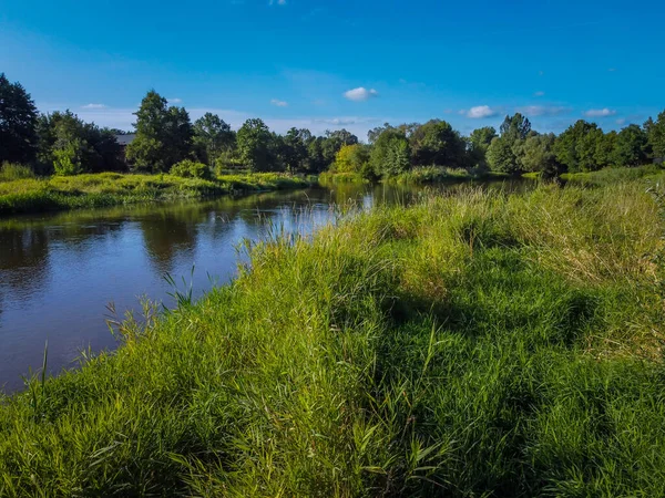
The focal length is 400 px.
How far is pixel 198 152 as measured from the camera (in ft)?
159

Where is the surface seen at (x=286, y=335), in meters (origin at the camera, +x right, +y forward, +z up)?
(-0.37, 3.24, -0.71)

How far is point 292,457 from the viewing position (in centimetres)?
201

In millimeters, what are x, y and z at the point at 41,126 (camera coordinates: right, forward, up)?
(-30149, 41281, 12691)

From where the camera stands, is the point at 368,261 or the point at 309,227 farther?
the point at 309,227

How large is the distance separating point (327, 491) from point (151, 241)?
42.0 feet

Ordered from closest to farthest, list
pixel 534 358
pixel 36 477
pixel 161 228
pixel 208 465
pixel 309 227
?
pixel 36 477 < pixel 208 465 < pixel 534 358 < pixel 309 227 < pixel 161 228

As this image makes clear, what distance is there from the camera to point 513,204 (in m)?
8.90

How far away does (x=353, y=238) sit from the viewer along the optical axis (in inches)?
240

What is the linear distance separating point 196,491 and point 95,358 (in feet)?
9.07

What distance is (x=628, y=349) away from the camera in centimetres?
320

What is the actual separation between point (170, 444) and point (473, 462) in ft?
5.86

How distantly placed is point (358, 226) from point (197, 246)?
6484 mm

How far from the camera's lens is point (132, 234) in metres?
14.7

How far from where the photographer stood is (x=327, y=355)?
105 inches

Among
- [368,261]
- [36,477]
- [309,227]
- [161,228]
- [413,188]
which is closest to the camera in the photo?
[36,477]

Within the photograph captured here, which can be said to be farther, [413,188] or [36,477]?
[413,188]

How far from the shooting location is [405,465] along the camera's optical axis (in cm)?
202

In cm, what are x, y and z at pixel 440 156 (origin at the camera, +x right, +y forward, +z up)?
(1821, 6712, 1559)

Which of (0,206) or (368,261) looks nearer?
(368,261)

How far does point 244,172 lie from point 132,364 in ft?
167

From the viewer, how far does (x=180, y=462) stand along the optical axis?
220 centimetres

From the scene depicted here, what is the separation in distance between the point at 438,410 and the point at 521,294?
8.03 ft
